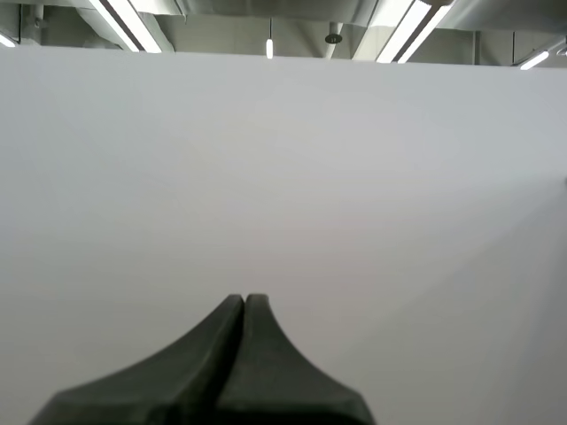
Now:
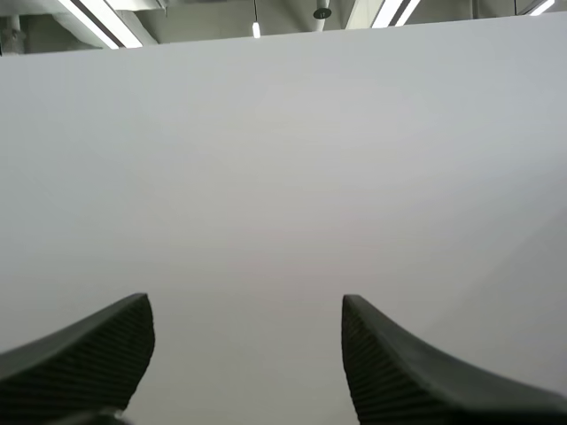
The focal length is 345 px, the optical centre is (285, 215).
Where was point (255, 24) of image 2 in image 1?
[269, 40]
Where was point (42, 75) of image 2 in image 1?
[91, 68]
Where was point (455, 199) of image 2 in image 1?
[426, 212]
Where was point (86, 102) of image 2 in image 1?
[125, 94]
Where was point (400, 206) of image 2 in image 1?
[379, 213]
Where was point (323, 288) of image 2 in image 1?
[308, 274]
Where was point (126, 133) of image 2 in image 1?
[156, 124]
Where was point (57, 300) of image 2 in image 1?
[76, 260]
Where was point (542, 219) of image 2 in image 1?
[497, 237]
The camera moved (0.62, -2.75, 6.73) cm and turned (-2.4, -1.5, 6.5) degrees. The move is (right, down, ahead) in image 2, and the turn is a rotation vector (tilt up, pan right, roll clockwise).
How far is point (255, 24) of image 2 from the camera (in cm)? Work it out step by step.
Match in image 1: (269, 40)
Lens distortion: small
Without the rotation = (269, 40) rotated by (2.4, 1.5, -6.5) degrees = (257, 24)
Disparity in x = 257 − 255 = 2 px, too small to triangulate
Depth ≈ 284.5 cm
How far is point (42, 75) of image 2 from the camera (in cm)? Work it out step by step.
Match in image 1: (91, 68)
Lens distortion: small
Without the rotation = (91, 68) rotated by (2.4, 1.5, -6.5) degrees = (83, 76)
Disparity in x = 83 − 42 = 41 px
Pixels from centre = 83 − 285 = -202 px
Depth = (focal length × move right − pixels from centre × move ahead) / disparity = (345 × 0.62 − (-202) × 6.73) / 41 = (213.9 − (-1359.46)) / 41 = 1573.36 / 41 = 38.4 cm
